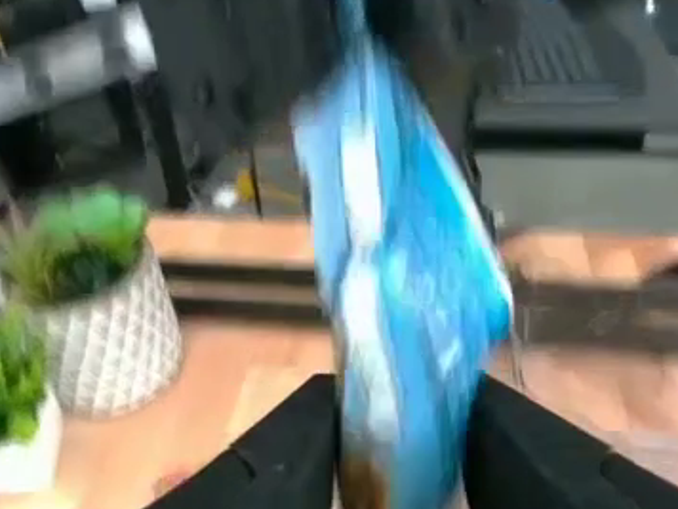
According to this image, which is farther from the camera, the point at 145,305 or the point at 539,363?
the point at 539,363

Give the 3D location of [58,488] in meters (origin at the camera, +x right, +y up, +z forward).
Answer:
(-0.227, -0.189, 0.477)

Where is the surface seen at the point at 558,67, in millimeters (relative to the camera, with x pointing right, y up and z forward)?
(305, 258, 880)

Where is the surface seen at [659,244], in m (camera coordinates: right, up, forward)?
(0.353, 0.010, 0.689)

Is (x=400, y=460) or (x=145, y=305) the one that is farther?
(x=145, y=305)

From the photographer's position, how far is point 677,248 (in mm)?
682

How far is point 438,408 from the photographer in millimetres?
88

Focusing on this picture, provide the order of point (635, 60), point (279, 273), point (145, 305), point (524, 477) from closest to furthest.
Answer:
point (524, 477) → point (145, 305) → point (279, 273) → point (635, 60)

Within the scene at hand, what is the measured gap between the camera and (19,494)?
0.473m

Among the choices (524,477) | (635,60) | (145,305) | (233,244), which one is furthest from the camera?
(635,60)

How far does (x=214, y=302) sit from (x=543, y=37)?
26.70 inches

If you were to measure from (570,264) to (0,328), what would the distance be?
547 millimetres

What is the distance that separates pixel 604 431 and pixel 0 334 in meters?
0.469

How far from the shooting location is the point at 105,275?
1.561ft

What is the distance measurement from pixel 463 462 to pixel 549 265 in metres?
0.608

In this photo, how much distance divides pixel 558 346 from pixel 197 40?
0.510 metres

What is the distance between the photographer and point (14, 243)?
46.7cm

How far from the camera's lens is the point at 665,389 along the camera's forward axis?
0.530 m

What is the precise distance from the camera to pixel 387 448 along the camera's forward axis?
0.276 feet

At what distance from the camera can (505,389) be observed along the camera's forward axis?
9.5 cm

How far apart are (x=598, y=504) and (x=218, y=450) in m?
0.480

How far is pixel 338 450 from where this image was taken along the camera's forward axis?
0.089 meters
